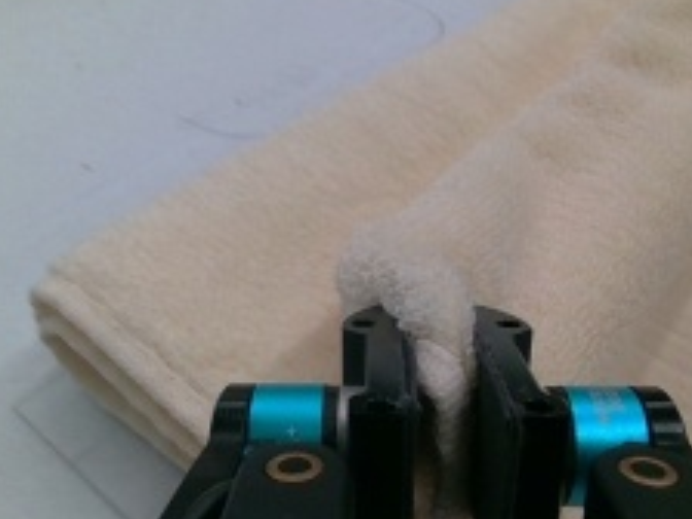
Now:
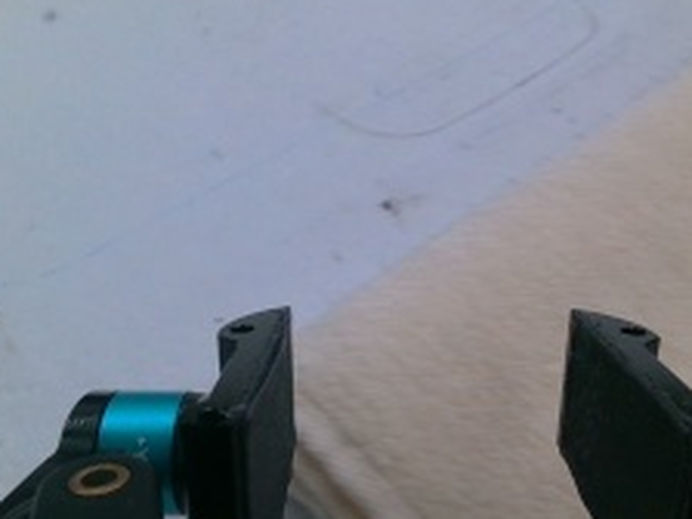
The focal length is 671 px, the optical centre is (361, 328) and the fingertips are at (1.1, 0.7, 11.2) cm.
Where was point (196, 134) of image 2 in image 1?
[67, 152]
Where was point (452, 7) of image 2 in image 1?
[312, 25]
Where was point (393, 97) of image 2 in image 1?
[253, 104]
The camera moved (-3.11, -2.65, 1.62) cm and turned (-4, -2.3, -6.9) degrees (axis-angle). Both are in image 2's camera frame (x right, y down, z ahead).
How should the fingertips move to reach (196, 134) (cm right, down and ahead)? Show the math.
Match in image 1: (67, 152)
Lens distortion: small
With the camera's turn undone = (67, 152) rotated by (4, 2.3, 6.9) degrees = (118, 71)
Disparity in x = 118 - 196 = -78 px
Pixels from centre = 118 - 361 = -243 px
Depth = (focal length * move right - pixels from centre * move ahead) / disparity = (671 * (-3.11) - (-243) * 1.62) / (-78) = (-2086.81 - (-393.66)) / (-78) = -1693.15 / (-78) = 21.7 cm
Right of the camera = (x - centre x) * depth / focal length = (196 - 361) * 21.7 / 671 = -5.3 cm
Down from the camera = (y - centre y) * depth / focal length = (134 - 328) * 21.7 / 671 = -6.3 cm
From the fingertips = (right, down, depth) - fingertips = (-5.3, -6.3, 21.7) - (1.1, 0.7, 11.2) = (-6.4, -7.0, 10.5) cm
Between the fingers? no
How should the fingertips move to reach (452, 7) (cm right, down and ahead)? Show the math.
Match in image 1: (312, 25)
Lens distortion: small
With the camera's turn undone = (312, 25) rotated by (4, 2.3, 6.9) degrees = (379, -35)
Disparity in x = 379 - 452 = -73 px
Pixels from centre = 379 - 361 = 18 px
Depth = (focal length * move right - pixels from centre * move ahead) / disparity = (671 * (-3.11) - 18 * 1.62) / (-73) = (-2086.81 - 29.16) / (-73) = -2115.97 / (-73) = 29.0 cm
Right of the camera = (x - centre x) * depth / focal length = (452 - 361) * 29.0 / 671 = 3.9 cm
Down from the camera = (y - centre y) * depth / focal length = (7 - 328) * 29.0 / 671 = -13.9 cm
From the fingertips = (right, down, depth) - fingertips = (3.9, -13.9, 29.0) - (1.1, 0.7, 11.2) = (2.8, -14.6, 17.8) cm
Between the fingers? no
